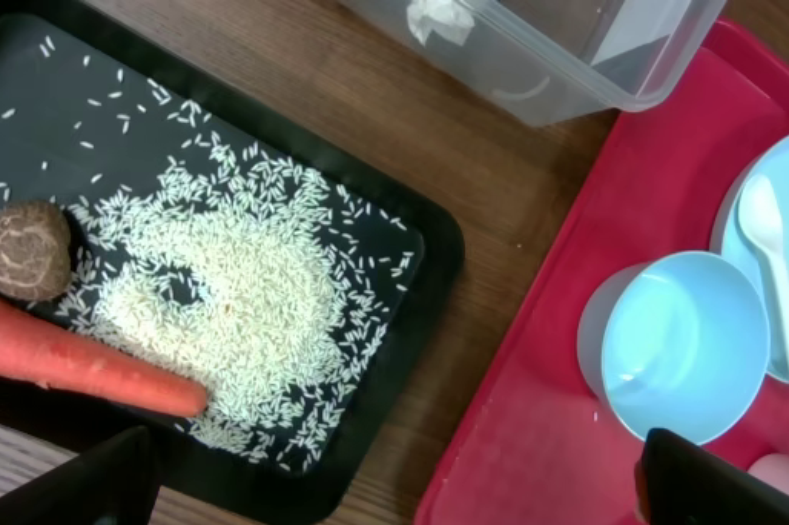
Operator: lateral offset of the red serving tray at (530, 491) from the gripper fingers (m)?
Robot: It comes to 0.085 m right.
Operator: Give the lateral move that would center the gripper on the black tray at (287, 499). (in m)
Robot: Just about 0.066 m left.
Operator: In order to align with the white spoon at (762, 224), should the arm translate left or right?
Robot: The answer is right.
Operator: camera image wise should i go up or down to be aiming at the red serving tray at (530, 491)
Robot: Down, as the camera sees it.
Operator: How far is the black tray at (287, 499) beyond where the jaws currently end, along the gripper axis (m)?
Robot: Around 0.129 m forward.
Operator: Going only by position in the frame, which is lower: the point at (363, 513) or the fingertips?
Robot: In the frame, the point at (363, 513) appears lower than the fingertips.
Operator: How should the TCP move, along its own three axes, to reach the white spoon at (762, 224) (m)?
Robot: Move the gripper 0.246 m right, 0.044 m down and 0.249 m forward.
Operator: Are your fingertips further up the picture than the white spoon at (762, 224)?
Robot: No.
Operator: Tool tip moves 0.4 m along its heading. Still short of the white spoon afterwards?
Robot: no
